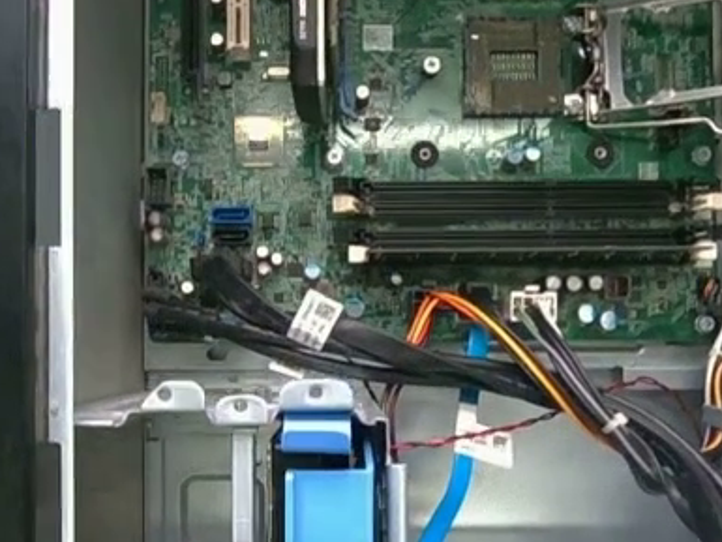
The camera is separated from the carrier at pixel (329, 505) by 17.3 centimeters.
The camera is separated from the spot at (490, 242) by 30.9 centimeters.
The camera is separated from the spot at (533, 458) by 33.4 centimeters.
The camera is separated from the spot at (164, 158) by 32.2 centimeters.
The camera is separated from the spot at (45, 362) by 16.4 centimeters.
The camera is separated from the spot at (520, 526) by 33.0 centimeters.
